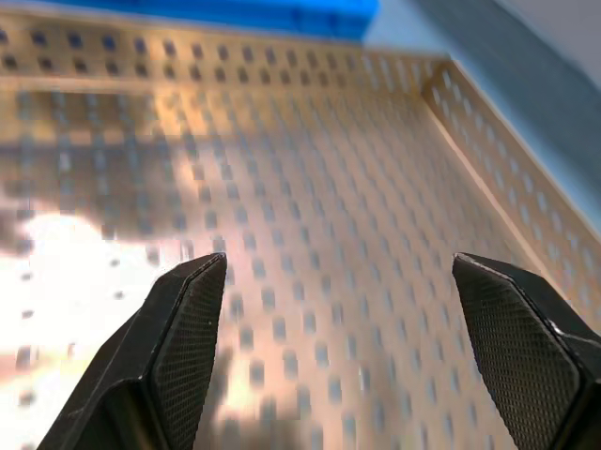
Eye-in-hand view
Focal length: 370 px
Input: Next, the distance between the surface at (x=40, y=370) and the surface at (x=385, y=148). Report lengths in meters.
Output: Best guess: 0.210 meters.
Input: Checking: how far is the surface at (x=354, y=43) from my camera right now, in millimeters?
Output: Depth: 249 millimeters.
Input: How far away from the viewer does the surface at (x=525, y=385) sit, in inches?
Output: Close to 2.7 inches.
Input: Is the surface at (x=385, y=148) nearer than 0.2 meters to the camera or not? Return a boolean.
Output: False
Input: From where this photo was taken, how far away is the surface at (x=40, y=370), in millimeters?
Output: Close to 118 millimeters.
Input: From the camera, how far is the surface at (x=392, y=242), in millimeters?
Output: Approximately 195 millimeters.
